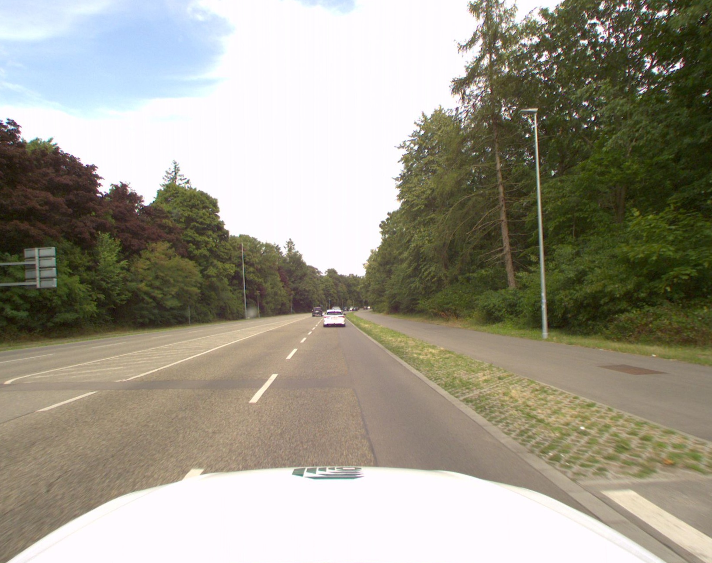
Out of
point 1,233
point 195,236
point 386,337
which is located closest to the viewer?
point 386,337

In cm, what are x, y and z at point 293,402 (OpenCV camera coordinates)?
(-106, 196, 677)

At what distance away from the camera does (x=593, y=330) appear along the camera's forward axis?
15.9m

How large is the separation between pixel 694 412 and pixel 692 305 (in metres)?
9.23

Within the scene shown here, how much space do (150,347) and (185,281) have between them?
28.3 m

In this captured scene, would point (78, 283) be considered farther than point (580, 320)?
Yes

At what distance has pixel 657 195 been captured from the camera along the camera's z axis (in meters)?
16.9

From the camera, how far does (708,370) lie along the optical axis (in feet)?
28.5

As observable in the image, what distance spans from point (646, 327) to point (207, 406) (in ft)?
41.1

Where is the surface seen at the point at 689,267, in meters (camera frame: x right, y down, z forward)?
(9.19, -0.34, 12.70)

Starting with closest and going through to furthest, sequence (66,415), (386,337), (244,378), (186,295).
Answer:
1. (66,415)
2. (244,378)
3. (386,337)
4. (186,295)

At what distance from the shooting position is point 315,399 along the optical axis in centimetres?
696

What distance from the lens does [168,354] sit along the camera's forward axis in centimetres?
1449

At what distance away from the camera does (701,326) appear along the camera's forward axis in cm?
1155

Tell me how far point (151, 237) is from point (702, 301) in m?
40.5

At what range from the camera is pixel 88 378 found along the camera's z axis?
9298 millimetres

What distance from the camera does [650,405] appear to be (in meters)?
6.28

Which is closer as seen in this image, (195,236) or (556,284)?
(556,284)

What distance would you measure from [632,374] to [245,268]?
243 feet

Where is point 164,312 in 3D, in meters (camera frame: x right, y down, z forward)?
(-20.12, 3.28, 42.55)

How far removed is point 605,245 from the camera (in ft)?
55.0

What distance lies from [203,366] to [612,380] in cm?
939
